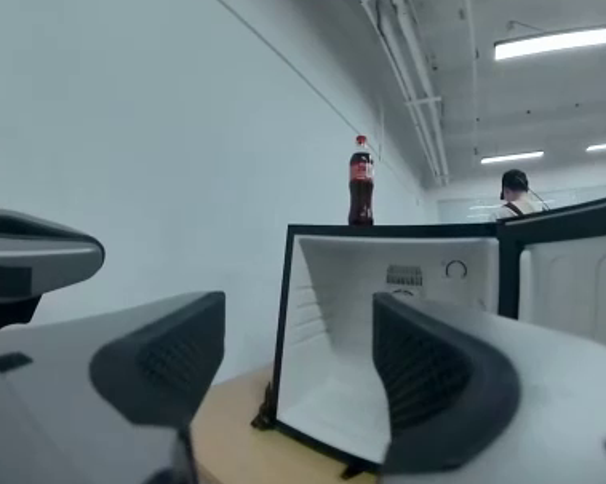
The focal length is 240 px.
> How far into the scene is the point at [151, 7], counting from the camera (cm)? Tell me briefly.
44.3 centimeters, roughly.
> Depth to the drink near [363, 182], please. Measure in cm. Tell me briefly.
55.4 centimeters or so.
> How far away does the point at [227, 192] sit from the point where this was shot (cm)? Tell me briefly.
Maybe 83.3 centimeters.
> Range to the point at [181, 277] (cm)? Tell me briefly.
Around 71.1 centimeters.
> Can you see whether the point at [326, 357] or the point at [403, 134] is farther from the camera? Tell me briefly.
The point at [403, 134] is further.
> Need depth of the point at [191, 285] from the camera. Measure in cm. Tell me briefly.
It's roughly 74.0 centimeters from the lens.
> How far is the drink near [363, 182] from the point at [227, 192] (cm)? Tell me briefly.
Close to 50.3 centimeters.
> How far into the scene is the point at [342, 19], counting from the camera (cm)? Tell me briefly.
I'd say 160.0 centimeters.
